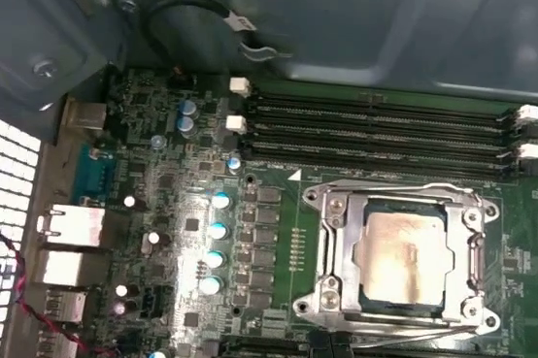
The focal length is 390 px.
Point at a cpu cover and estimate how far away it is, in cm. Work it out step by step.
Location: (338, 244)
Edge pixels: (317, 260), (482, 265)
Size in the image = √((482 - 317)² + (265 - 260)²) = 165 px
True size ≈ 8.2 cm
Distance from the camera = focal length · true size / size in the image = 390 · 8.2 / 165 = 19.4 cm
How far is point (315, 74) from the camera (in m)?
0.208
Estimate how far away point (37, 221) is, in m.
0.160
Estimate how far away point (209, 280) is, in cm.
18.2
